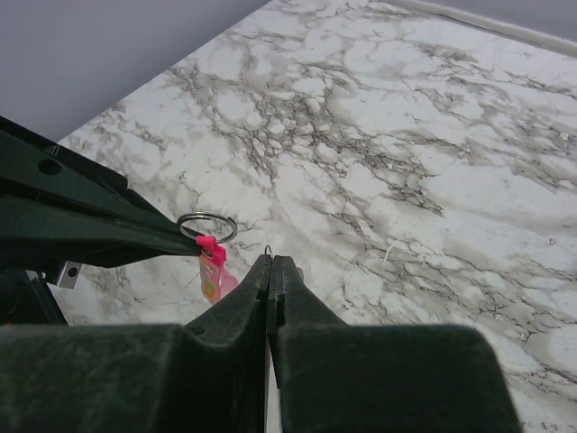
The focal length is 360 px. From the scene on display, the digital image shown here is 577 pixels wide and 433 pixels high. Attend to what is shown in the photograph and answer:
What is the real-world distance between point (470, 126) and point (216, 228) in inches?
13.53

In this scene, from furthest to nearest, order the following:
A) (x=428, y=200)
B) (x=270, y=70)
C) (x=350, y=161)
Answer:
(x=270, y=70) → (x=350, y=161) → (x=428, y=200)

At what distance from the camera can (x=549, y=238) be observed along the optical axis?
0.352 metres

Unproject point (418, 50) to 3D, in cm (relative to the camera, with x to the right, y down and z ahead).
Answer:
(20.1, -26.3, 55.1)

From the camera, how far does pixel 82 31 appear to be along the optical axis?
0.571m

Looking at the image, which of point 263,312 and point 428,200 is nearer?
point 263,312

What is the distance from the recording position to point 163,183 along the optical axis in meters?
0.493

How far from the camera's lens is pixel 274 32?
0.656 m

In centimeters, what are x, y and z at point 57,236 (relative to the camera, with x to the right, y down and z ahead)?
(-11.1, 0.9, 16.8)

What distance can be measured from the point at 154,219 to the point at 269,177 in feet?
0.941

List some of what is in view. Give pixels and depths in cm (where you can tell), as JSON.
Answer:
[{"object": "pink tag", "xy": [214, 276], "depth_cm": 21.3}, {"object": "ring", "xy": [207, 225]}]

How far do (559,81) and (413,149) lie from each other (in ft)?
0.729

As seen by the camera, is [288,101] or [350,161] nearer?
[350,161]

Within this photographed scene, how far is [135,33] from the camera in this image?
62.6 centimetres

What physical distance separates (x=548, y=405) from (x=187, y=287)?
34.8 cm

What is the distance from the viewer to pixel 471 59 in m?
0.517

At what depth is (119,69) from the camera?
0.639 meters

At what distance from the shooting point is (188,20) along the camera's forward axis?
67.7 cm
